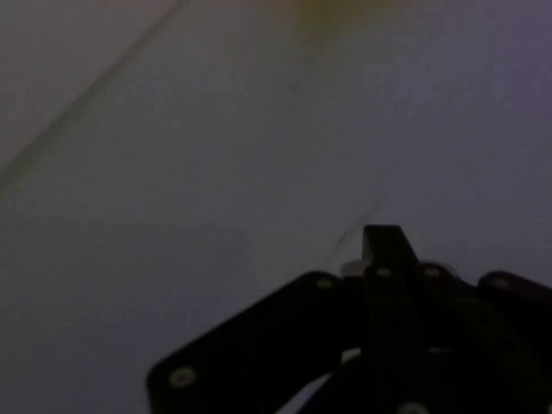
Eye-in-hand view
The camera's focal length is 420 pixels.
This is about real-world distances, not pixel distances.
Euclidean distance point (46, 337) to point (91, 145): 10.4 cm
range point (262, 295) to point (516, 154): 16.2 cm
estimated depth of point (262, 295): 25.7 cm
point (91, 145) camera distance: 24.6 cm
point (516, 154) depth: 20.9 cm
